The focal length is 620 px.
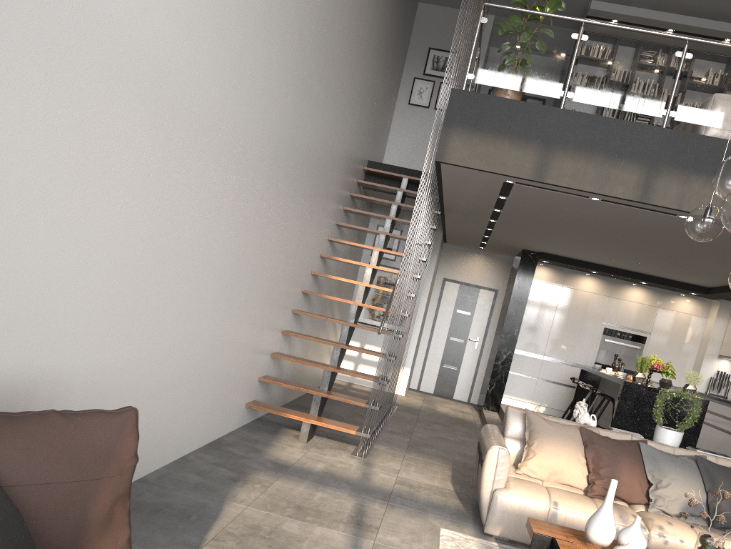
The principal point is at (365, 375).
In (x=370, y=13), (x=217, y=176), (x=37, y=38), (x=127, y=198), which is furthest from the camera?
(x=370, y=13)

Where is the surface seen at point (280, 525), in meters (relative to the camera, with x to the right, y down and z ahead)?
(-0.49, 0.87, 3.64)

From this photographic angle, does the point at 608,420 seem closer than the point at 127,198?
No

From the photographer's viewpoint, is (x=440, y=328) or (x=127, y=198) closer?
(x=127, y=198)

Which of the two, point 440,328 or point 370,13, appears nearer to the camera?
point 370,13

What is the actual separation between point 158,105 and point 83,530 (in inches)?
86.1

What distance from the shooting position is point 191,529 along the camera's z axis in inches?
131

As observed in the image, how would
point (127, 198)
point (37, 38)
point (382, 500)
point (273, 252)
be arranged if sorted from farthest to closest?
1. point (273, 252)
2. point (382, 500)
3. point (127, 198)
4. point (37, 38)

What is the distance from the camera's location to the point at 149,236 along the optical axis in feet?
10.8

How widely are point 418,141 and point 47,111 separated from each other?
8.14m

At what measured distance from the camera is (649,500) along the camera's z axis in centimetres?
454

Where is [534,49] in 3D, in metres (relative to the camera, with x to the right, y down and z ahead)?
(1.40, -2.70, 5.17)

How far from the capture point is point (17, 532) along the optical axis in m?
1.44

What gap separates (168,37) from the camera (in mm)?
3004

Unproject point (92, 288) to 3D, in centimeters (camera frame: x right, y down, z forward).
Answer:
(-126, -41, 289)

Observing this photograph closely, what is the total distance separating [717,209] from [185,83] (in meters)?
2.82

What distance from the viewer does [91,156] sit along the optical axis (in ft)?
8.67

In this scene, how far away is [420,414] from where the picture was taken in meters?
8.72

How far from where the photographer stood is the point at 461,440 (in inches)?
294

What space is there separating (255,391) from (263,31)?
3042 mm

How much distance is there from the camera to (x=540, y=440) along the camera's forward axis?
15.3 ft

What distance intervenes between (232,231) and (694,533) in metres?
3.73

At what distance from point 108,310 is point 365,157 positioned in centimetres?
605
